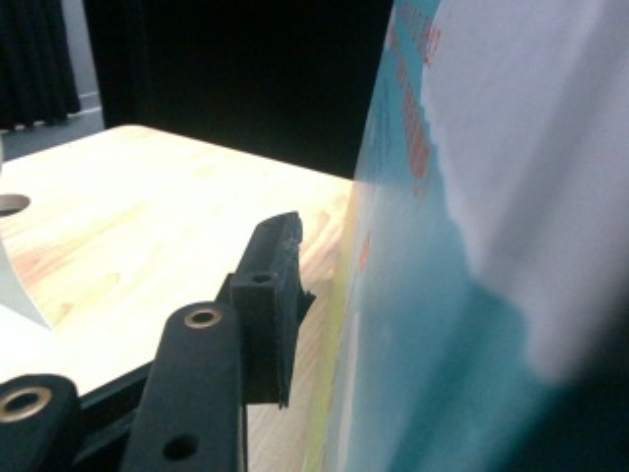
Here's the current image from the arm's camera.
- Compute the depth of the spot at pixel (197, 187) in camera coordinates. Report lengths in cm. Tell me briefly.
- Along the camera's viewing axis, the spot at pixel (197, 187) is 46 cm out.
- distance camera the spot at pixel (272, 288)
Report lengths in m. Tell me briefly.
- Looking through the camera, the spot at pixel (272, 288) is about 0.08 m away.
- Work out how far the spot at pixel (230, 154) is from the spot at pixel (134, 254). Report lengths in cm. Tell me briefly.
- The spot at pixel (230, 154) and the spot at pixel (134, 254) are 24 cm apart.
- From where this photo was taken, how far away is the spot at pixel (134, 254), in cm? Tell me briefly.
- The camera is separated from the spot at pixel (134, 254) by 35 cm.
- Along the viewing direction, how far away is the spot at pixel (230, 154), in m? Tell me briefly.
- The z-distance from the camera to the spot at pixel (230, 154) is 0.55 m.
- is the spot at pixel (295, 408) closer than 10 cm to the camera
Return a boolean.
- False
